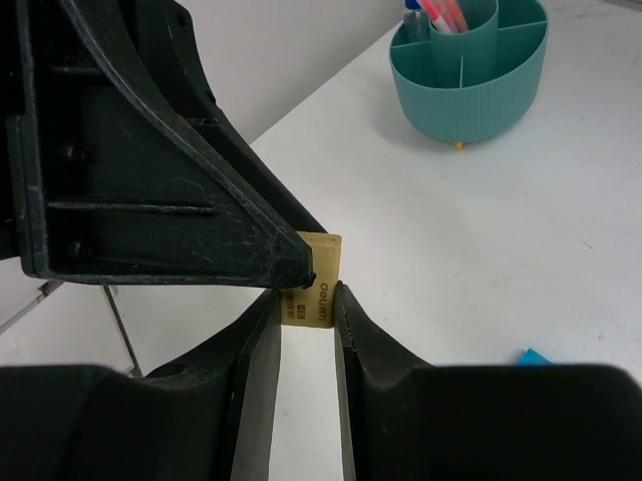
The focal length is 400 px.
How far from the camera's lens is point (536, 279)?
349 mm

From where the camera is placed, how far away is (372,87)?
1.738 feet

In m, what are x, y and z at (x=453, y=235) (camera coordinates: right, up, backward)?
(0.130, 0.007, -0.394)

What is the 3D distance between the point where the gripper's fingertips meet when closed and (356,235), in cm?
28.7

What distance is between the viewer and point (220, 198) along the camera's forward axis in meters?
0.121

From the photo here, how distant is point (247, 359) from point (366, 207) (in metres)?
0.374

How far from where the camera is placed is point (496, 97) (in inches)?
14.22

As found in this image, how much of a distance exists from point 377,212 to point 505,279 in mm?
146

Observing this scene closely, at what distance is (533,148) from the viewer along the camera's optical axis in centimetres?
40.8

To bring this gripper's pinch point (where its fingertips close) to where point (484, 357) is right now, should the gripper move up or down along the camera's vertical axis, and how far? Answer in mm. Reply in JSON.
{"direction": "down", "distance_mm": 78}

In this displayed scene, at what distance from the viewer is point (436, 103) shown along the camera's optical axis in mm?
379

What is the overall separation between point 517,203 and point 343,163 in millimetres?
201

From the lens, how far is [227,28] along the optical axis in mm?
480

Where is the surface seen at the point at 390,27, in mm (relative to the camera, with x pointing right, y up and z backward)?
(106, 338, -616)

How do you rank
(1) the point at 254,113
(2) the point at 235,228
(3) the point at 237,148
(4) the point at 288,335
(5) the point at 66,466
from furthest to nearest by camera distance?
(1) the point at 254,113, (3) the point at 237,148, (2) the point at 235,228, (4) the point at 288,335, (5) the point at 66,466

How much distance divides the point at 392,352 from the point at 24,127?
116 mm

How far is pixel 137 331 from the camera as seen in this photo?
1.550 ft

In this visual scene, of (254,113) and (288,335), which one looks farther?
(254,113)

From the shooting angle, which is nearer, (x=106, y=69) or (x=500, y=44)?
(x=106, y=69)

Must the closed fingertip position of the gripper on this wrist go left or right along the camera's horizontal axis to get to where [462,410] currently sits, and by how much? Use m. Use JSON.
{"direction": "right", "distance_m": 0.016}

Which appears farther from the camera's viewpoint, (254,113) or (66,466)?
(254,113)

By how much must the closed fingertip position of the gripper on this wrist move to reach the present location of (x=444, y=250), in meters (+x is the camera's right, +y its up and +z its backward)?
(0.126, 0.012, -0.241)

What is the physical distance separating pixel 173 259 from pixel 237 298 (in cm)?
32.9

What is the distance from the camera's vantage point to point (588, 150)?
38.7 cm

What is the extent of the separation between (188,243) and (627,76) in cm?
49.3

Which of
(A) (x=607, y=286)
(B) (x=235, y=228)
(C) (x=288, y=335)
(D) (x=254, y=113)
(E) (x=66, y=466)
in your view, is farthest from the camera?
(D) (x=254, y=113)

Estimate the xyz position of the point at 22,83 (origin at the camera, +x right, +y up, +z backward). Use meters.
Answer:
(-0.083, 0.044, -0.108)
